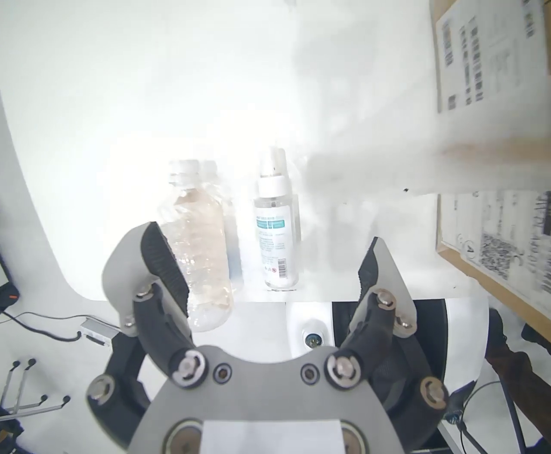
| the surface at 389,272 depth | 10.0cm |
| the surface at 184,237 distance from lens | 21.8cm |
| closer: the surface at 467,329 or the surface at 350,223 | The surface at 350,223 |
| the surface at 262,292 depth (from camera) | 26.5cm |
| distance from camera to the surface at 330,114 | 19.2cm |
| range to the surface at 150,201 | 25.1cm |
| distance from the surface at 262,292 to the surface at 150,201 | 18.1cm |
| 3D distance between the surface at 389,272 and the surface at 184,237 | 19.1cm |
